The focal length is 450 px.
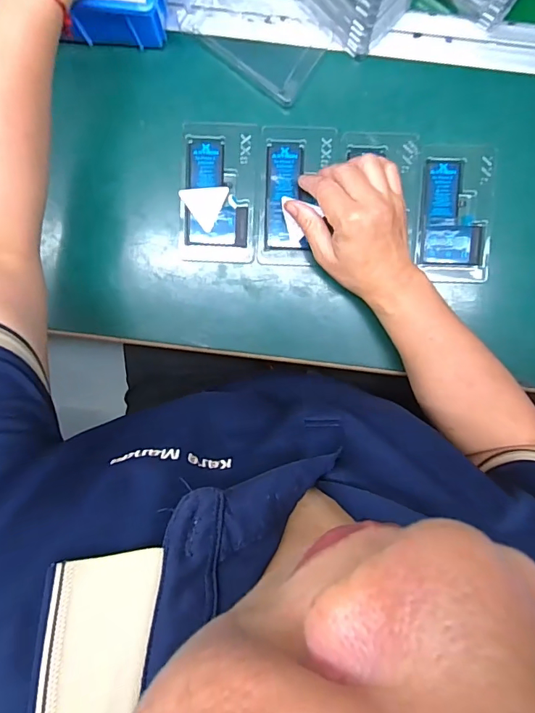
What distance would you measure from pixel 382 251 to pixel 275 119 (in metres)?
0.169

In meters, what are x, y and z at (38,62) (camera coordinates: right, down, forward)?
(-0.164, -0.210, 0.324)

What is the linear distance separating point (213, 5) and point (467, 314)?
1.250 feet

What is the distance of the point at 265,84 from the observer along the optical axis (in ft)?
1.395

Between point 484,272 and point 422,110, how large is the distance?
16.6 centimetres

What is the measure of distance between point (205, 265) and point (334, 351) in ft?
0.509

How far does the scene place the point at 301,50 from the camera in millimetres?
422

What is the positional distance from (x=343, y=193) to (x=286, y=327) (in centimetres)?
14.3

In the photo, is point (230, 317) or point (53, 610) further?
point (230, 317)

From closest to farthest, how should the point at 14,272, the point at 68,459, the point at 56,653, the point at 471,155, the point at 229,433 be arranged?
the point at 56,653 → the point at 68,459 → the point at 229,433 → the point at 14,272 → the point at 471,155

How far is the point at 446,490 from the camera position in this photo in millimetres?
271

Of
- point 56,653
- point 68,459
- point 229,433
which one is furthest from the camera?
point 229,433

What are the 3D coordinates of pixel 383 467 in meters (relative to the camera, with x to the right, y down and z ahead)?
(0.073, 0.070, 0.286)

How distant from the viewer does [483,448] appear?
1.356 feet

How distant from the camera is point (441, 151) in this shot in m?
0.430

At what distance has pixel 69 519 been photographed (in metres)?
0.215

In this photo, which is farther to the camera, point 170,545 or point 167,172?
point 167,172

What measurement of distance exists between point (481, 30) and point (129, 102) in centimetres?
33.8

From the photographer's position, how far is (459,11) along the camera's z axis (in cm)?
42.9

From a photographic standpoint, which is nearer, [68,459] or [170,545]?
[170,545]

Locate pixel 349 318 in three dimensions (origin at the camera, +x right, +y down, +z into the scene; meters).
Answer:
(0.081, -0.038, 0.450)

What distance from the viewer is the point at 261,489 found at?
229mm

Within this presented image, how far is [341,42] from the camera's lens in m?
0.418
